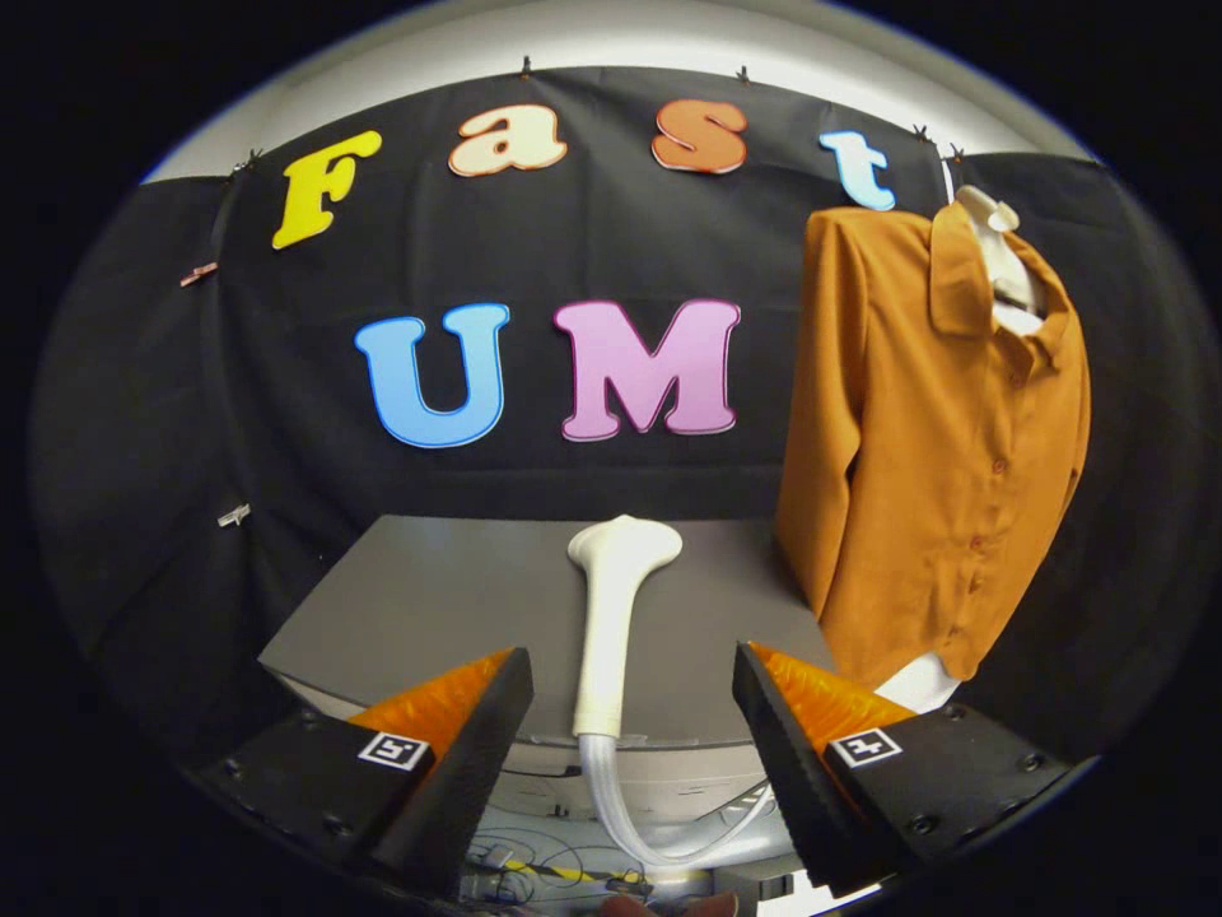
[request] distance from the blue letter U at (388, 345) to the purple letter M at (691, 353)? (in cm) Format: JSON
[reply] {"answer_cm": 58.5}
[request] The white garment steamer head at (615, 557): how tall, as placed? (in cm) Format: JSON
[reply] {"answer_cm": 3.4}
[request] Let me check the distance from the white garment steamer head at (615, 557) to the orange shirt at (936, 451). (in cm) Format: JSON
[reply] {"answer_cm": 31.6}
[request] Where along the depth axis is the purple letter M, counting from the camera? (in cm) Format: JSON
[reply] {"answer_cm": 76.6}
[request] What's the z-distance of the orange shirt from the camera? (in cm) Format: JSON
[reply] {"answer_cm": 28.6}
